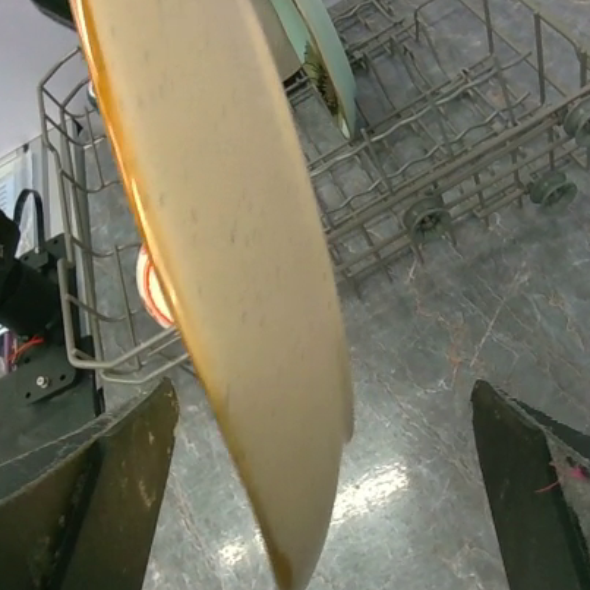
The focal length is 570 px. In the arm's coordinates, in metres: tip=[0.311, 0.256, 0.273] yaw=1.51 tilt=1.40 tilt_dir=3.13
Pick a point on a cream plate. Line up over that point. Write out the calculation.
Cream plate: pixel (182, 69)
Spot straight below the gripper: (323, 400)
Error right in the picture ~ 0.009 m, after correcting for the viewing angle (in raw pixels, the point is left of the landing spot)
Error up in the picture ~ 0.013 m
Picture right, in the arm's axes = (cos(yaw), sin(yaw)) = (cos(1.51), sin(1.51)) = (0.061, 0.998)
Picture up, in the arm's axes = (-sin(yaw), cos(yaw)) = (-0.998, 0.061)
Move = error right * picture right + error up * picture up = 0.009 * (0.061, 0.998) + 0.013 * (-0.998, 0.061) = (-0.012, 0.010) m
New position = tip + move = (0.311, 0.256) + (-0.012, 0.010) = (0.299, 0.266) m
Distance to move = sqrt((-0.012)**2 + 0.010**2) = 0.016 m
Lined up before moving (within 0.02 m)? 0.016 < 0.02, so yes
